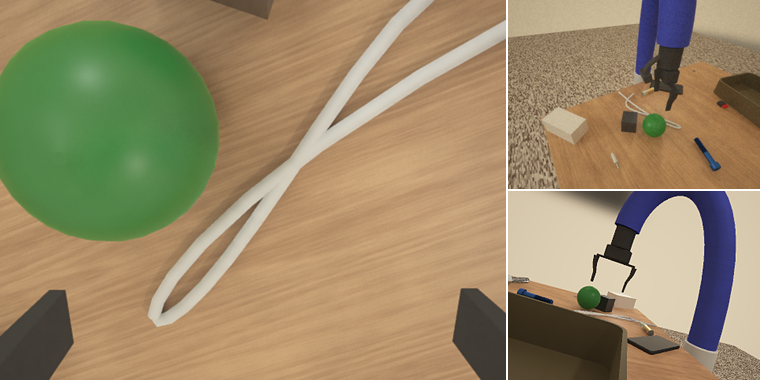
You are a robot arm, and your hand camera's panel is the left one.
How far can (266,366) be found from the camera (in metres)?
0.210

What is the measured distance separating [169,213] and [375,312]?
4.95 inches

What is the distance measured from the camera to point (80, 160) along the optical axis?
0.104m

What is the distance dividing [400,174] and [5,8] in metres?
0.180

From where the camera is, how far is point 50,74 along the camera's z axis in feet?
0.340

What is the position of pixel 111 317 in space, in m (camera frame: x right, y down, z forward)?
(-0.073, 0.066, 0.205)

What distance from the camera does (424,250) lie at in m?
0.187

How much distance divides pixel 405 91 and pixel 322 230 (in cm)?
7.1

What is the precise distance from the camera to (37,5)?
161mm

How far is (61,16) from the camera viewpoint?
162 millimetres

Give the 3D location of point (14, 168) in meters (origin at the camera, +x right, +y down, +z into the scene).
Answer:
(-0.065, -0.006, 0.108)

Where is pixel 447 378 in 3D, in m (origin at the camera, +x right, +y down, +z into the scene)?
(0.102, 0.099, 0.208)

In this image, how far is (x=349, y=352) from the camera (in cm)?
20.5

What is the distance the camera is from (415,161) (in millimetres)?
174

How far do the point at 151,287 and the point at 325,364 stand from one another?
99 millimetres

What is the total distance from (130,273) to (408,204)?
0.137 metres

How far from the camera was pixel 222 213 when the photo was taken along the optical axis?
7.29 inches
